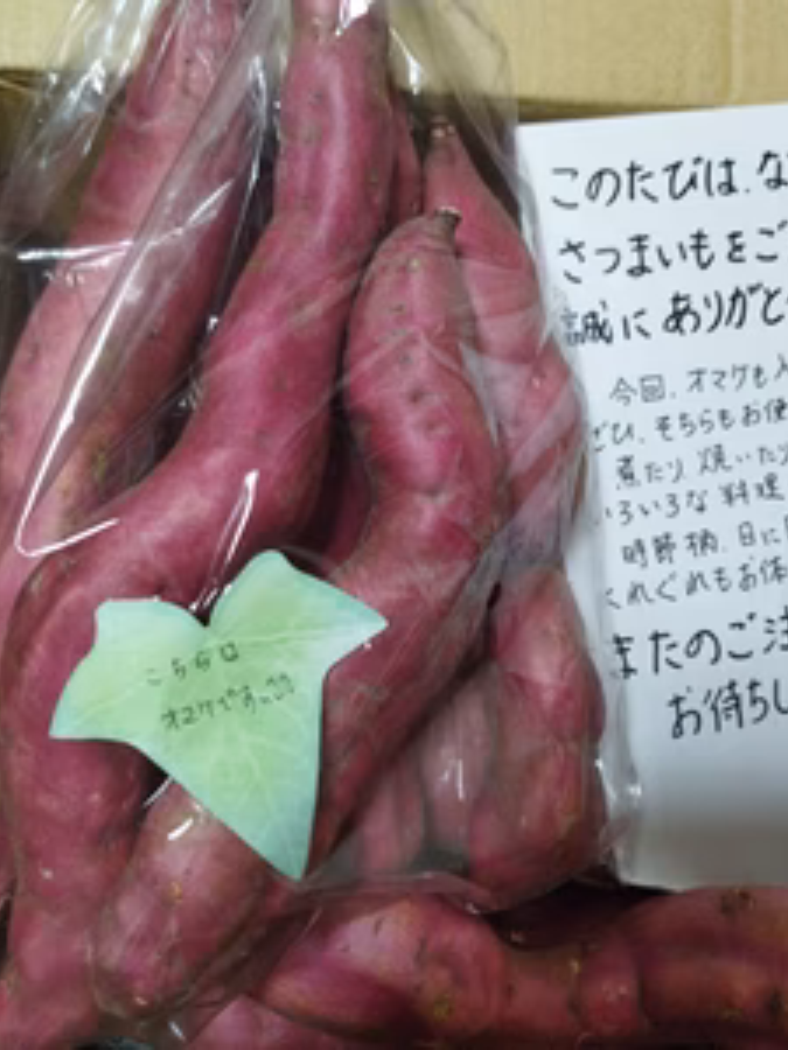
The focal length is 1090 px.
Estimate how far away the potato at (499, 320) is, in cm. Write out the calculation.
Edge pixels: (450, 126), (556, 558)
Actual size ≈ 13.9 cm
Size in pixels = √((556 − 450)² + (558 − 126)²) = 445 px
Distance = focal length × actual size ÷ size in pixels = 1090 × 13.9 ÷ 445 = 34.0 cm
